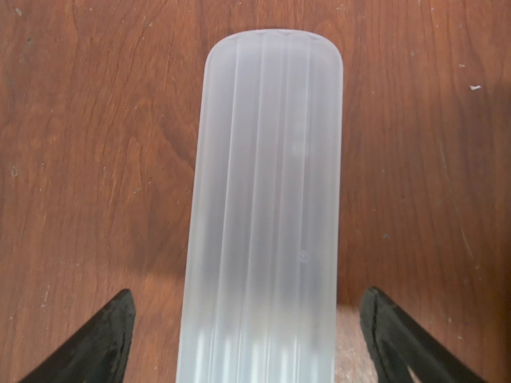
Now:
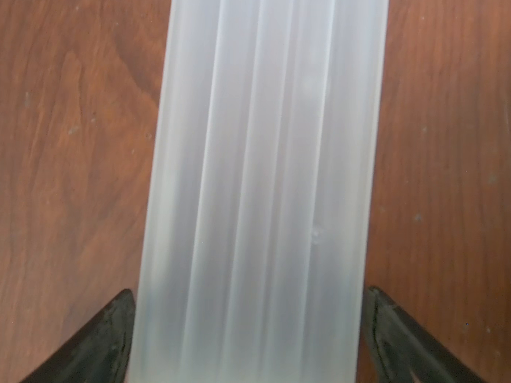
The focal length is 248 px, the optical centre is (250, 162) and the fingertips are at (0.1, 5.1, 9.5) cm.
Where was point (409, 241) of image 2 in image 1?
[381, 254]
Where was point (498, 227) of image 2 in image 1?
[447, 239]
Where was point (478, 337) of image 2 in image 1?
[442, 326]
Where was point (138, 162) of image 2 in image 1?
[181, 209]
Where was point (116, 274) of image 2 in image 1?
[170, 292]
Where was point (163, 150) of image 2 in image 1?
[198, 199]
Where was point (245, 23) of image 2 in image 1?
[250, 107]
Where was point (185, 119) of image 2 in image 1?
[212, 177]
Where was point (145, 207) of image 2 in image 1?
[187, 240]
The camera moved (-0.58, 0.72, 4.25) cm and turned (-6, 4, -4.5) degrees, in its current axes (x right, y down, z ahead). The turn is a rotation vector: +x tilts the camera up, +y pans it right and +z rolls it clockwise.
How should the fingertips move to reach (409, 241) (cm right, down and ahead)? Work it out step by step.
Match in image 1: (381, 254)
Lens distortion: small
With the camera's turn undone = (381, 254) rotated by (6, -4, 4.5) degrees = (350, 232)
Disparity in x = 350 - 409 = -59 px
Pixels from centre = 350 - 250 = 100 px
Depth = (focal length * move right - pixels from centre * move ahead) / disparity = (248 * (-0.58) - 100 * 4.25) / (-59) = (-143.84 - 425) / (-59) = -568.84 / (-59) = 9.6 cm
Right of the camera: about 6.2 cm
Down from the camera: about 2.9 cm
Offset = (right, down, depth) - fingertips = (6.2, 2.9, 9.6) - (0.1, 5.1, 9.5) = (6.1, -2.2, 0.1) cm
Between the fingers? no
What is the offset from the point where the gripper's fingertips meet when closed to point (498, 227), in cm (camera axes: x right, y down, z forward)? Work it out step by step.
Match in image 1: (447, 239)
Lens distortion: small
With the camera's turn undone = (447, 239) rotated by (6, -4, 4.5) degrees = (410, 222)
Disparity in x = 410 - 498 = -88 px
Pixels from centre = 410 - 250 = 160 px
Depth = (focal length * move right - pixels from centre * move ahead) / disparity = (248 * (-0.58) - 160 * 4.25) / (-88) = (-143.84 - 680) / (-88) = -823.84 / (-88) = 9.4 cm
Right of the camera: about 9.4 cm
Down from the camera: about 2.3 cm
Offset = (right, down, depth) - fingertips = (9.4, 2.3, 9.4) - (0.1, 5.1, 9.5) = (9.3, -2.8, -0.1) cm
Between the fingers? no
